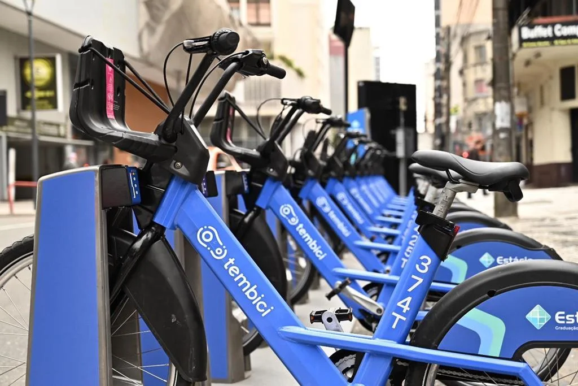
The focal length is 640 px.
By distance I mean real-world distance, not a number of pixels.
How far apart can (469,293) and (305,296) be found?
9.26ft

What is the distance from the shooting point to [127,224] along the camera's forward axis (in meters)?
2.15

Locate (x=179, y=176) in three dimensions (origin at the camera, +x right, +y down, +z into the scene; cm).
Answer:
(-34, -5, 195)

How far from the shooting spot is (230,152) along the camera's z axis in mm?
3146

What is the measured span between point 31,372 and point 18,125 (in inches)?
83.6

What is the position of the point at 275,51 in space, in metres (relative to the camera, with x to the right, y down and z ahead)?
(-0.62, -6.39, 28.64)

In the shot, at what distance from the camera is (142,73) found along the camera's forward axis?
109 inches

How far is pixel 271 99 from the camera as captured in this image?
11.8 feet

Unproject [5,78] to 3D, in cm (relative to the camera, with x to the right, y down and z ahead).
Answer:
(-153, -62, 343)

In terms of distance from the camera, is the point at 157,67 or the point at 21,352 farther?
the point at 157,67

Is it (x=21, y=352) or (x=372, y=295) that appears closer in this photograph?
(x=21, y=352)

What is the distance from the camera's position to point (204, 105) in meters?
2.03

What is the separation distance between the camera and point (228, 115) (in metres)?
3.29

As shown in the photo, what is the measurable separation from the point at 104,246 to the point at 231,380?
48.2 inches

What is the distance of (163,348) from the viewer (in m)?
1.96

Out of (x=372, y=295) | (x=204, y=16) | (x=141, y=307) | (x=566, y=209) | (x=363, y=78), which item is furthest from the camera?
(x=363, y=78)

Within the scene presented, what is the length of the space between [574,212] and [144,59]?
6.79m

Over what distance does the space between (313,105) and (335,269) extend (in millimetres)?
827

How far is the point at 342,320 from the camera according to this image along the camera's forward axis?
212cm

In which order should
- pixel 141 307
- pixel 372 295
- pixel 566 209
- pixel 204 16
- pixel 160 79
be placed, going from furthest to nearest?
pixel 566 209 > pixel 204 16 > pixel 372 295 > pixel 160 79 > pixel 141 307

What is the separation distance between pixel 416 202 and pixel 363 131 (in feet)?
27.4

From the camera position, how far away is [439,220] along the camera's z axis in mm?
1905

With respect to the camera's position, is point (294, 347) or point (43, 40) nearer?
point (294, 347)
